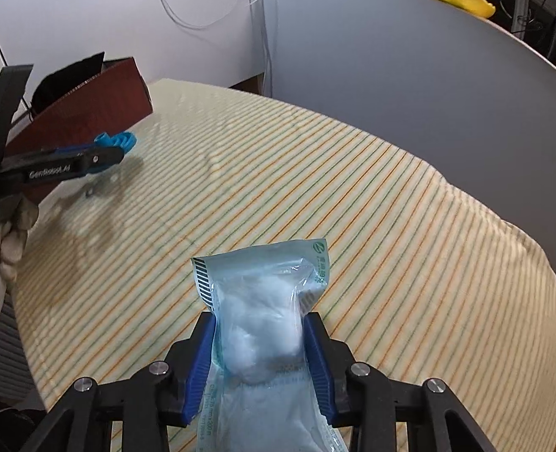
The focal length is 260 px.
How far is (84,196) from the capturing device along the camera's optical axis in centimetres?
24.6

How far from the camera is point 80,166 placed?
16.6 cm

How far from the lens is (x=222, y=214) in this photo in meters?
0.211

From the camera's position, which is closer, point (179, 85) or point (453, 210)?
point (453, 210)

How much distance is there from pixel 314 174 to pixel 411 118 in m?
0.437

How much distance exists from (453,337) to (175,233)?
0.752 feet

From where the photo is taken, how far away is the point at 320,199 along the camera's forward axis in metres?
0.215

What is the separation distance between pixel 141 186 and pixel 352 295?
8.83 inches

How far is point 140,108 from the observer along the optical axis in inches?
12.93

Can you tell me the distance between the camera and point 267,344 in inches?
4.25

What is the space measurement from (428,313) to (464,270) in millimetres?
55

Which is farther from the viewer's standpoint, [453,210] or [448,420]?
[453,210]

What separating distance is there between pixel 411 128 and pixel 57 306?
2.272 feet

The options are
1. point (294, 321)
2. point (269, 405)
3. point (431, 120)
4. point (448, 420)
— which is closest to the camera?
point (448, 420)

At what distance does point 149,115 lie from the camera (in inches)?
13.70

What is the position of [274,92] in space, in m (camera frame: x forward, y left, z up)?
(0.750, 0.004, 0.425)

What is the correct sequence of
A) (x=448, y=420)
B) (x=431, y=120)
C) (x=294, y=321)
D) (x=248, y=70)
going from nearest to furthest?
(x=448, y=420)
(x=294, y=321)
(x=431, y=120)
(x=248, y=70)

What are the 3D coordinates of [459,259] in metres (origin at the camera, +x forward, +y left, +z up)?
(0.175, -0.150, -0.023)

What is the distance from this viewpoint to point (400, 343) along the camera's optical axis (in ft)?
0.477

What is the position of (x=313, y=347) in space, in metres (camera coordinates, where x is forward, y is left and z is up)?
(0.095, -0.015, -0.047)

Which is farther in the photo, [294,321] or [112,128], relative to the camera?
[112,128]

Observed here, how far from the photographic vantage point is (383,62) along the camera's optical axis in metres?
0.461

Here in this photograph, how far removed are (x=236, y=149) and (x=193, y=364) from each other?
0.230 meters
